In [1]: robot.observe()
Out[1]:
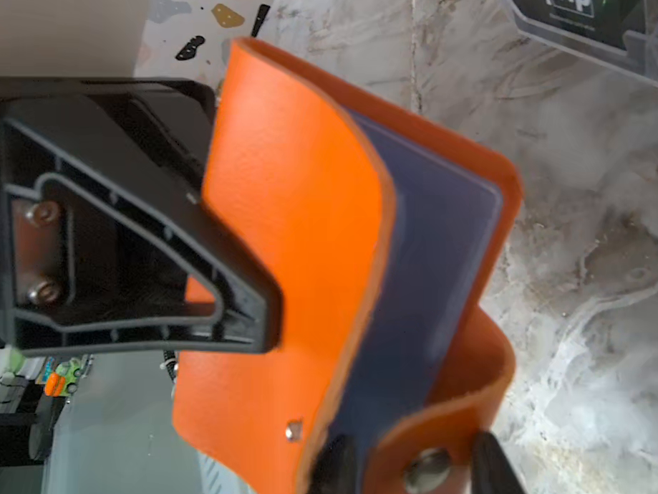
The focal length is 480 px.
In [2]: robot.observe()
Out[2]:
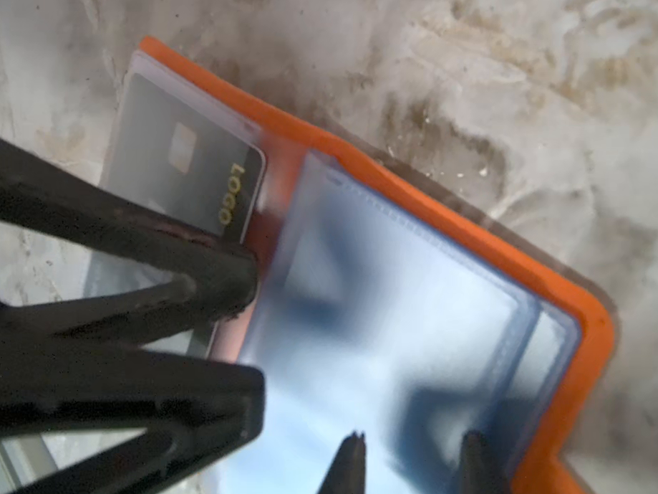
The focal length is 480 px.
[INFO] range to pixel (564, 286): 85 mm
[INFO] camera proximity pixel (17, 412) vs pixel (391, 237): pixel (17, 412)
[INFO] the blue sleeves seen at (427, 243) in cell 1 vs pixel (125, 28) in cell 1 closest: the blue sleeves seen at (427, 243) in cell 1
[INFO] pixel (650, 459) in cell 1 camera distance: 159 mm
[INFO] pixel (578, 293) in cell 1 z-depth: 190 mm
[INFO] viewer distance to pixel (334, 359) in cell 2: 116 mm
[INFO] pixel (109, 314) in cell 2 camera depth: 123 mm
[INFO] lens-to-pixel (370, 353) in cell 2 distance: 110 mm
